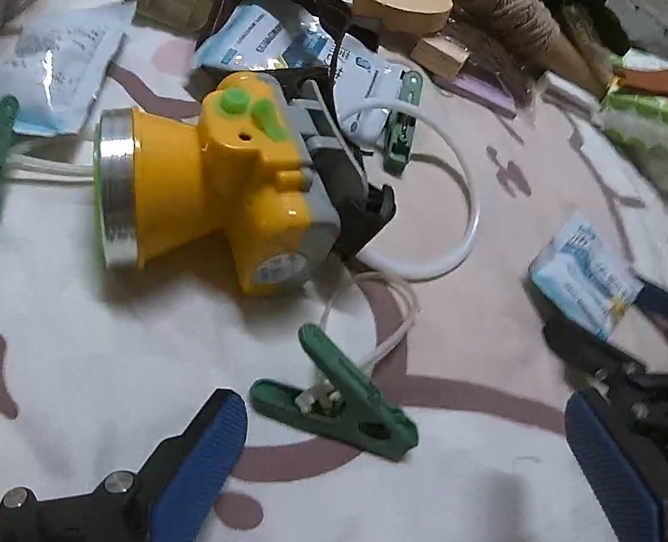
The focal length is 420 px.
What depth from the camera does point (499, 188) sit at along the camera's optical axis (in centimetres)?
21.1

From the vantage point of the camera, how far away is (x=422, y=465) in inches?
4.84

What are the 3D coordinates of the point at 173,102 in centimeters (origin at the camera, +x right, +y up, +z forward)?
(-7.4, 7.4, 16.7)

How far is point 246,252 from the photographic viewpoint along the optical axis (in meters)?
0.121

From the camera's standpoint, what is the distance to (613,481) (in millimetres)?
71

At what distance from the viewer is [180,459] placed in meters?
0.081

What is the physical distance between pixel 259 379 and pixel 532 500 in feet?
0.343

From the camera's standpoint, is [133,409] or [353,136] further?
[353,136]

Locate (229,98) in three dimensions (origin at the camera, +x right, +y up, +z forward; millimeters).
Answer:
(-32, 49, 112)

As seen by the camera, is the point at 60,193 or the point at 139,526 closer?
the point at 139,526

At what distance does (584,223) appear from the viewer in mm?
222

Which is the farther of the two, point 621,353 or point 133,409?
point 621,353

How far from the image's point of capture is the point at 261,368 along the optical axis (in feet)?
0.411

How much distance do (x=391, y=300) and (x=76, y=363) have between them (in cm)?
11.0

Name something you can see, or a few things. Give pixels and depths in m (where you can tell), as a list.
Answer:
- green clothes peg (333, 405): 0.120 m
- yellow headlamp (203, 194): 0.114 m
- white ring (463, 221)

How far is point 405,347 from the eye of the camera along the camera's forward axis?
0.146 m

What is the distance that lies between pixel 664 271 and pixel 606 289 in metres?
0.116

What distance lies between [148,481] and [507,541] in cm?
11.4
